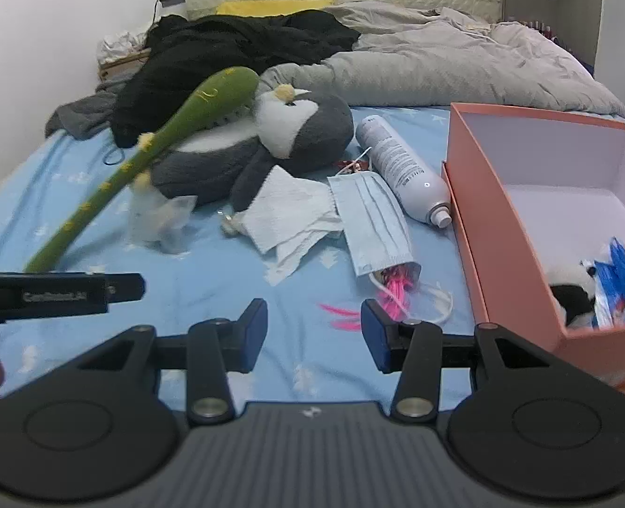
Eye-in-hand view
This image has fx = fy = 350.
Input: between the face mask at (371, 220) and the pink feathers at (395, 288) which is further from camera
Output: the face mask
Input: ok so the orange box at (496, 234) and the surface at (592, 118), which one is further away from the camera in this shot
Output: the surface at (592, 118)
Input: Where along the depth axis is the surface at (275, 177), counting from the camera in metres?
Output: 0.413 m
